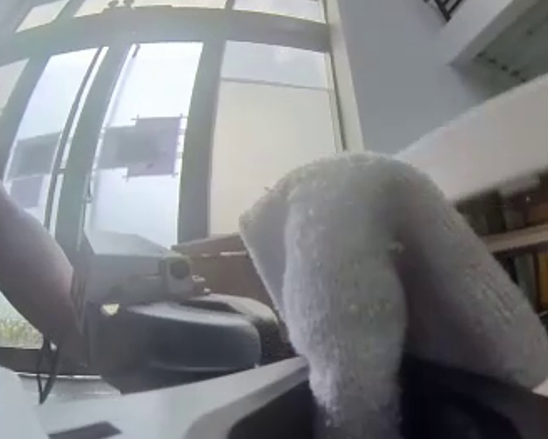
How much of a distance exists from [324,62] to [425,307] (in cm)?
259.0

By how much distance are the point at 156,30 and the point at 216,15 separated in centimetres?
55.1

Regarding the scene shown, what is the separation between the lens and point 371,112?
1607 millimetres

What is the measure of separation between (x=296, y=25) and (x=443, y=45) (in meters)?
1.548

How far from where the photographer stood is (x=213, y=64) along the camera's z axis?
195.7 centimetres

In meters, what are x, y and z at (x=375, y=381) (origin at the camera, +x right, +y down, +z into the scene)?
(0.029, 0.051, 0.066)

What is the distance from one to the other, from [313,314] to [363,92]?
1.937 m

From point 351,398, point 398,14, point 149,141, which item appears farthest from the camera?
point 398,14

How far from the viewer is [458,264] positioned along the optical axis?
0.068m

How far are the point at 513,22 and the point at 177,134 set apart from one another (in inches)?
130.39

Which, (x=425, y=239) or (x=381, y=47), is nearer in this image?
(x=425, y=239)

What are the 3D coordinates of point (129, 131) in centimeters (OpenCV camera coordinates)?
(-102.1, -59.9, 171.9)

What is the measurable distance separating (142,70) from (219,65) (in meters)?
0.611

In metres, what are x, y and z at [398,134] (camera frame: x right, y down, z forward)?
(0.842, -0.621, 1.585)

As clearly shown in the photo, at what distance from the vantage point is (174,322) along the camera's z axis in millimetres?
143

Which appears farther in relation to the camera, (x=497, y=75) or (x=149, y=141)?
(x=497, y=75)

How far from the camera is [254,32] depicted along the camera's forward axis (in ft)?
6.927

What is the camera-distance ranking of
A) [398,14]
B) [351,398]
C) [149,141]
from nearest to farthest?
[351,398], [149,141], [398,14]

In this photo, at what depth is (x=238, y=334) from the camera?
0.435 ft

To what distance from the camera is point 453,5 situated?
1924mm

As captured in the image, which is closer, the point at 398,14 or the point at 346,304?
the point at 346,304

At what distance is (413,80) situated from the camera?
1.769 meters

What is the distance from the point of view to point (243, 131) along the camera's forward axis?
1.828m
